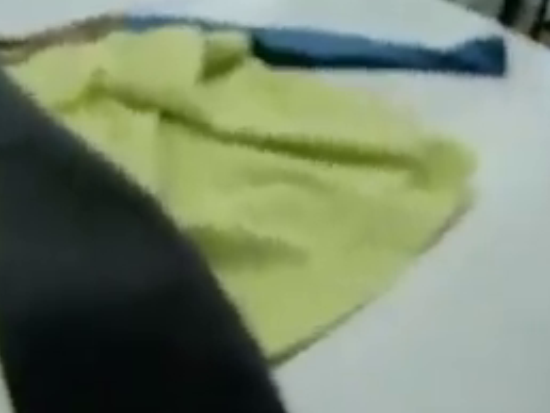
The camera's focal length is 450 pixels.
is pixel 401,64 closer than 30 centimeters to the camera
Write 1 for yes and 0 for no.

0

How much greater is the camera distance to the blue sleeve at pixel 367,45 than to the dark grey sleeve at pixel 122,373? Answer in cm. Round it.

The blue sleeve at pixel 367,45 sits deeper in the scene than the dark grey sleeve at pixel 122,373, by 30 centimeters.

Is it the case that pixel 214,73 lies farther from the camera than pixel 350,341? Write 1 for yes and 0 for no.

1

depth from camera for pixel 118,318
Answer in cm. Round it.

The distance between the lens and pixel 118,318 is 14 centimeters.

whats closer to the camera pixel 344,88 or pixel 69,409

Of pixel 344,88 and pixel 69,409, the lower depth value goes to pixel 69,409.

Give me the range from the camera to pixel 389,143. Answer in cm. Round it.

The range from the camera to pixel 389,143 is 26 centimeters.

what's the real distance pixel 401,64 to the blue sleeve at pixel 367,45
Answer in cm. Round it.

Measured point to point, pixel 401,64 and the blue sleeve at pixel 367,45 are 4 centimeters apart.

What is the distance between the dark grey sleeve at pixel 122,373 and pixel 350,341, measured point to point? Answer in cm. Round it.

The dark grey sleeve at pixel 122,373 and pixel 350,341 sit about 9 centimeters from each other.

